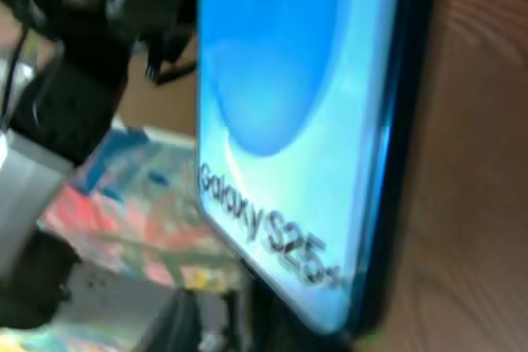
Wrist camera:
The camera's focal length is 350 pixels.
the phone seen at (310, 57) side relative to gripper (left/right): Right.
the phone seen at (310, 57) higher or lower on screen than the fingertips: Higher.
